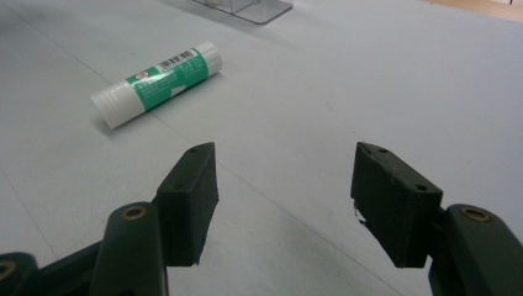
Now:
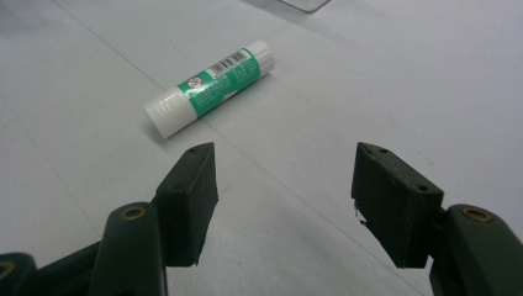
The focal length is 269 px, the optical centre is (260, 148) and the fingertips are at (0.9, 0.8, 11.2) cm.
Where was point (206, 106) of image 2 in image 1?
[153, 98]
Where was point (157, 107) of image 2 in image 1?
[104, 98]
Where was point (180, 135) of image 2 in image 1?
[128, 126]
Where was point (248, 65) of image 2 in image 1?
[195, 62]
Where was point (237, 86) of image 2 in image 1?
[184, 81]
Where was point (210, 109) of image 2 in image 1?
[158, 103]
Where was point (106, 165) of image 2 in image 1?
[51, 155]
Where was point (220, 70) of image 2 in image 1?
[167, 65]
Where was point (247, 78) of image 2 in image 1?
[194, 73]
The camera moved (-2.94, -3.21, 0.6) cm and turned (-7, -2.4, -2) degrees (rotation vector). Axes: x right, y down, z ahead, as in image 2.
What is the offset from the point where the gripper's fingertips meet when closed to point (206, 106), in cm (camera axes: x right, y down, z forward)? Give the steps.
In image 1: (153, 98)
Lens distortion: small
With the camera's turn undone = (153, 98) rotated by (7, 2.4, 2) degrees = (165, 60)
Disparity in y = 60 - 106 = -46 px
Pixels from centre = 60 - 148 = -88 px
Depth = (focal length * move down - pixels from centre * move ahead) / disparity = (269 * (-3.21) - (-88) * 0.6) / (-46) = (-863.49 - (-52.8)) / (-46) = -810.69 / (-46) = 17.6 cm
Right of the camera = (x - centre x) * depth / focal length = (206 - 260) * 17.6 / 269 = -3.5 cm
Down from the camera = (y - centre y) * depth / focal length = (106 - 148) * 17.6 / 269 = -2.7 cm
Offset = (right, down, depth) - fingertips = (-3.5, -2.7, 17.6) - (0.9, 0.8, 11.2) = (-4.4, -3.5, 6.4) cm
If I closed now, would that point be between the fingertips? no
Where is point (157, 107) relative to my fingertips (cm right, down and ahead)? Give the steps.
In image 1: (104, 98)
Lens distortion: small
With the camera's turn undone = (104, 98) rotated by (7, 2.4, 2) degrees = (116, 59)
Disparity in y = 59 - 107 = -48 px
Pixels from centre = 59 - 148 = -89 px
Depth = (focal length * move down - pixels from centre * move ahead) / disparity = (269 * (-3.21) - (-89) * 0.6) / (-48) = (-863.49 - (-53.4)) / (-48) = -810.09 / (-48) = 16.9 cm
Right of the camera = (x - centre x) * depth / focal length = (157 - 260) * 16.9 / 269 = -6.5 cm
Down from the camera = (y - centre y) * depth / focal length = (107 - 148) * 16.9 / 269 = -2.6 cm
Offset = (right, down, depth) - fingertips = (-6.5, -2.6, 16.9) - (0.9, 0.8, 11.2) = (-7.4, -3.4, 5.7) cm
If I closed now, would that point be between the fingertips? no
